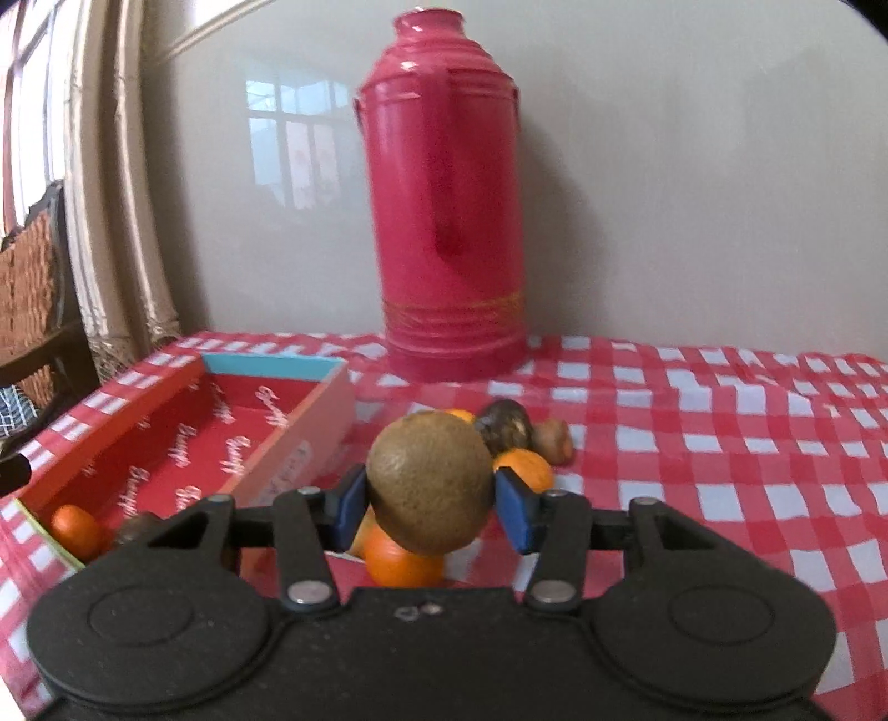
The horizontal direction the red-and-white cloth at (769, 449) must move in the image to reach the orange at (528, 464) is left.
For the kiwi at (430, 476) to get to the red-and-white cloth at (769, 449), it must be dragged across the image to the right.
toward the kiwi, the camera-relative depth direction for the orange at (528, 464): closer
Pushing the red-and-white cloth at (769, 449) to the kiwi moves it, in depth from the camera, closer
